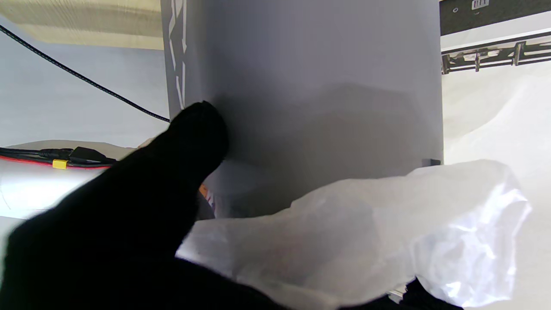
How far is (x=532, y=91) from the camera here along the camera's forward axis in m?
0.350

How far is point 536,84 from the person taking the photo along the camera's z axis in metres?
0.346

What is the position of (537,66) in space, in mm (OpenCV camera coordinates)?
(389, -136, 345)

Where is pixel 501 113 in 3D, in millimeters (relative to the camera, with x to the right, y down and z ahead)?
(363, -71, 379)

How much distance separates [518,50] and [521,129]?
126 mm

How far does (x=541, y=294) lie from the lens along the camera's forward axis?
1.124 ft

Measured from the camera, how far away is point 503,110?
1.239 ft

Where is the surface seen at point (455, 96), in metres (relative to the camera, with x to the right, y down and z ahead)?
(0.323, -0.110, 0.430)

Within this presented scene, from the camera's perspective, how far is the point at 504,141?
37.7cm

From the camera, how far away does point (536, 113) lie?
347 millimetres

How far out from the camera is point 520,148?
1.187 feet

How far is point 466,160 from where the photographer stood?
1.367 ft

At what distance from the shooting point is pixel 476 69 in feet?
1.324

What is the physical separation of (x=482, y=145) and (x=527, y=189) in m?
0.089
